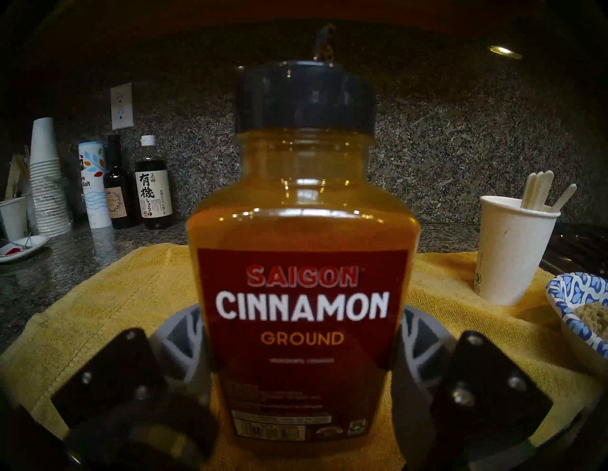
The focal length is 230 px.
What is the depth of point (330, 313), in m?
0.07
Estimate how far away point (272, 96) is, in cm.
6.6
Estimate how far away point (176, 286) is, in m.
0.26
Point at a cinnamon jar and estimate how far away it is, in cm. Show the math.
Location: (301, 251)
Endpoints: (194, 273), (419, 233)
Apparent span = √((419 - 194)² + (273 - 233)²) = 229 px
Real span ≈ 7.3 cm
Depth = focal length × real span / apparent span = 230 × 7.3 / 229 = 7.3 cm
